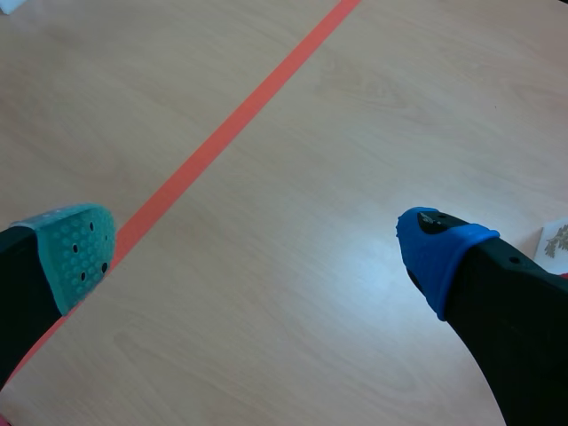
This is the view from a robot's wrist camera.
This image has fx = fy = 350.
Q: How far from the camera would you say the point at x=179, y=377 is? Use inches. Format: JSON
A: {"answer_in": 10.0}
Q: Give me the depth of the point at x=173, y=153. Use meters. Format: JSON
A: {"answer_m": 0.327}
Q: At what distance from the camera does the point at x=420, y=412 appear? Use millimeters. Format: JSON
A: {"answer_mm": 258}
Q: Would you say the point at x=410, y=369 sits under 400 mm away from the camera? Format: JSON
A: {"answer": true}
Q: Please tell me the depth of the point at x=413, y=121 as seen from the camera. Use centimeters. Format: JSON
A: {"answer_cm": 36.4}
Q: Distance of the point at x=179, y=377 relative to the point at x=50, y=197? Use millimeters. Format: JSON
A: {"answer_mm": 193}
